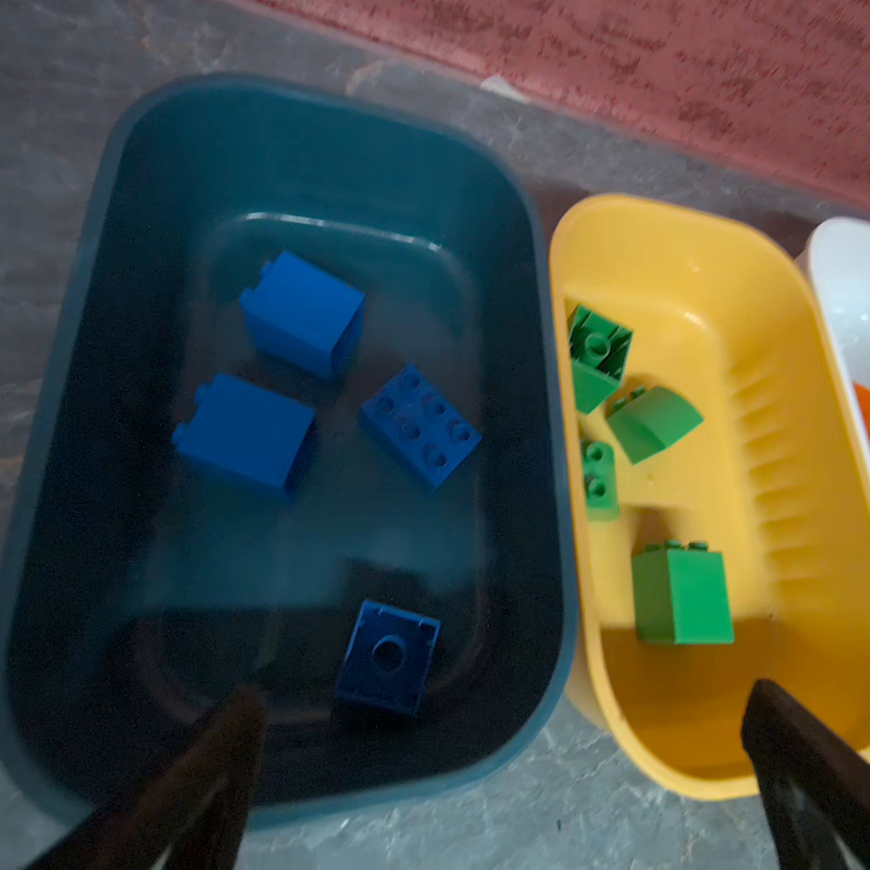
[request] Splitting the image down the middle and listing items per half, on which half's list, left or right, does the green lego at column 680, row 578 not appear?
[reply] Left.
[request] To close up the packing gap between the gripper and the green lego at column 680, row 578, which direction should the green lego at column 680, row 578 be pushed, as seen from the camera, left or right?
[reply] Left.
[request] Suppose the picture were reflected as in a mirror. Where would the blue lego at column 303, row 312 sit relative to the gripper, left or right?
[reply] Right.
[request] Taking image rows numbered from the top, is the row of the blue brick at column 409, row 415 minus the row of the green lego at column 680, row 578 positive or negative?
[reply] Negative.
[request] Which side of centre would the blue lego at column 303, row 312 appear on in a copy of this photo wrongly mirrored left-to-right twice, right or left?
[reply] Left.
